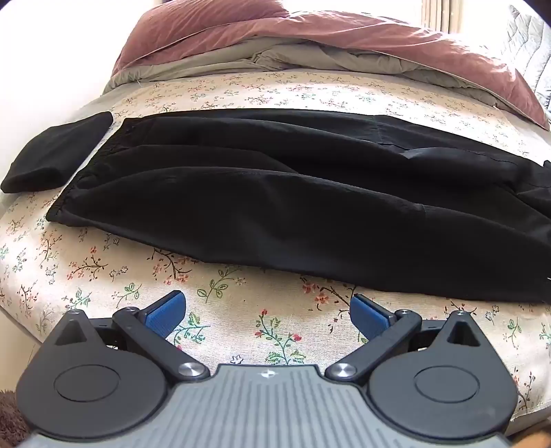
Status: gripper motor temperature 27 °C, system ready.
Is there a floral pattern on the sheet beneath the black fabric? Yes, there is.
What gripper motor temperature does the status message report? The reported gripper motor temperature is 27 °C.
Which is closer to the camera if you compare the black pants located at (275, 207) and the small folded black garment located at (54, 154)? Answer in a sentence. I'd say the black pants.
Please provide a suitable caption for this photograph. Black clothing laid out on a flower-patterned bed before a two-jawed gripper.
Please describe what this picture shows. A long black garment and a smaller piece of black fabric lie on a bed with a floral sheet, with a bunched pink and grey cover behind them and dark gripper jaws with blue parts in the foreground.
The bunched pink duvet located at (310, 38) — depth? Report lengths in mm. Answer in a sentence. Its depth is about 550 millimetres.
